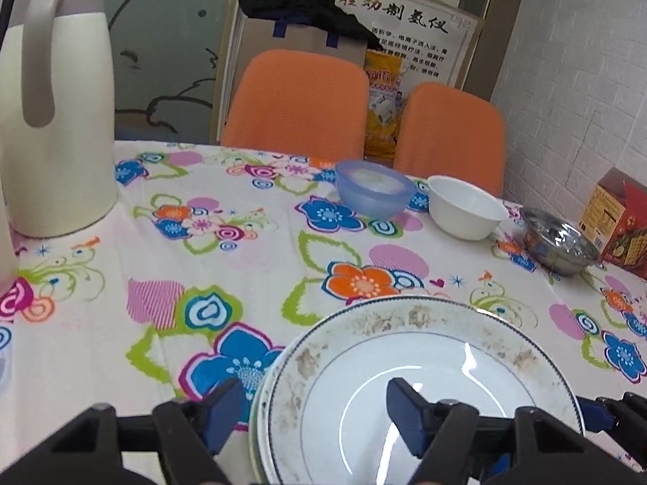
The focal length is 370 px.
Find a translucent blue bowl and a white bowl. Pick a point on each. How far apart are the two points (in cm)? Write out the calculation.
Translucent blue bowl: pixel (355, 185), depth ≈ 38.1 cm
White bowl: pixel (471, 221), depth ≈ 39.9 cm
Offset across the image ≈ 14.1 cm
Depth offset = 39.9 - 38.1 = 1.8 cm
Distance = √(offset across the image² + depth offset²) = √(14.1² + 1.8²) = 14.2 cm
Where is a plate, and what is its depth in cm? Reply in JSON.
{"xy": [328, 431], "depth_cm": 18.1}
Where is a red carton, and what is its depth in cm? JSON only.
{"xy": [636, 230], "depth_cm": 48.4}
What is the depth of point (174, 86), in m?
1.22
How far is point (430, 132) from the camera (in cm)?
93.8
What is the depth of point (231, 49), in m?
1.05
